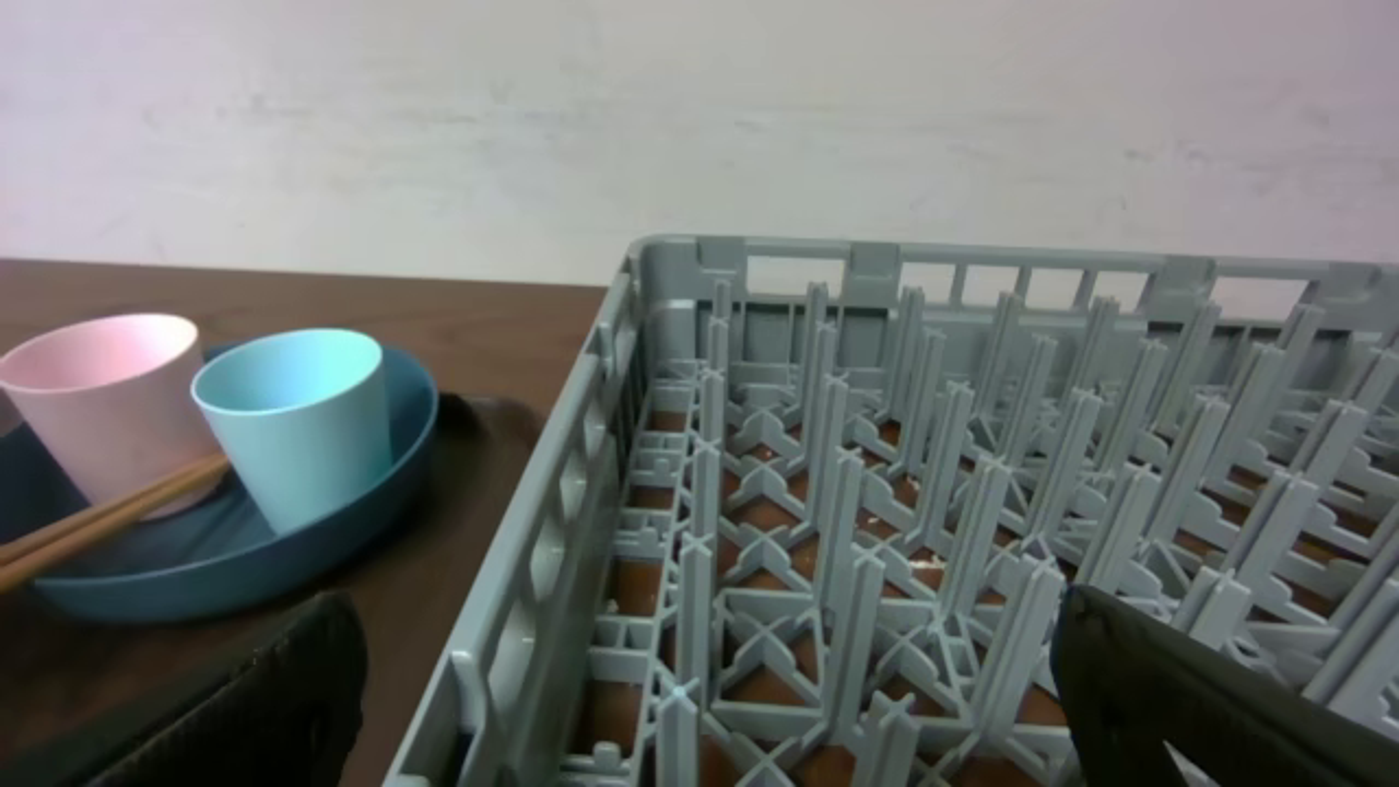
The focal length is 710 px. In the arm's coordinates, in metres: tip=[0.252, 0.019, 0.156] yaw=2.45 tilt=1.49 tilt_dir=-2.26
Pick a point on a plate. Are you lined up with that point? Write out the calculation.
Plate: at (110, 582)
Where the gripper would land if lowered straight down: below the image
Gap right in the image ≈ -0.220 m
Gap up in the image ≈ 0.125 m
Image right, in the arm's axes = (cos(yaw), sin(yaw)) = (cos(2.45), sin(2.45)) = (-0.770, 0.638)
Image up, in the arm's axes = (-sin(yaw), cos(yaw)) = (-0.638, -0.770)
Move = gap right × image right + gap up × image up = -0.220 × (-0.770, 0.638) + 0.125 × (-0.638, -0.770) = (0.090, -0.237) m
New position = tip + move = (0.252, 0.019) + (0.090, -0.237) = (0.342, -0.218) m
Distance to move = √(0.090² + (-0.237)²) = 0.254 m
Lined up (within 0.02 m)? 0.254 ≥ 0.02, so no
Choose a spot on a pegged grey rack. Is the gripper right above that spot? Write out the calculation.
Pegged grey rack: at (770, 538)
Where the gripper would land if lowered straight down: below the image
Gap right in the image ≈ 0.032 m
Gap up in the image ≈ 0.185 m
Image right, in the arm's axes = (cos(yaw), sin(yaw)) = (cos(2.45), sin(2.45)) = (-0.770, 0.638)
Image up, in the arm's axes = (-sin(yaw), cos(yaw)) = (-0.638, -0.770)
Move = gap right × image right + gap up × image up = 0.032 × (-0.770, 0.638) + 0.185 × (-0.638, -0.770) = (-0.143, -0.122) m
New position = tip + move = (0.252, 0.019) + (-0.143, -0.122) = (0.109, -0.103) m
Distance to move = √((-0.143)² + (-0.122)²) = 0.188 m
Lined up (within 0.02 m)? 0.188 ≥ 0.02, so no
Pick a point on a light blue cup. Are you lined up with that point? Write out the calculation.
Light blue cup: at (274, 372)
Where the gripper would land if lowered straight down: below the image
Gap right in the image ≈ -0.200 m
Gap up in the image ≈ 0.224 m
Image right, in the arm's axes = (cos(yaw), sin(yaw)) = (cos(2.45), sin(2.45)) = (-0.770, 0.638)
Image up, in the arm's axes = (-sin(yaw), cos(yaw)) = (-0.638, -0.770)
Move = gap right × image right + gap up × image up = -0.200 × (-0.770, 0.638) + 0.224 × (-0.638, -0.770) = (0.011, -0.300) m
New position = tip + move = (0.252, 0.019) + (0.011, -0.300) = (0.263, -0.281) m
Distance to move = √(0.011² + (-0.300)²) = 0.300 m
Lined up (within 0.02 m)? 0.300 ≥ 0.02, so no
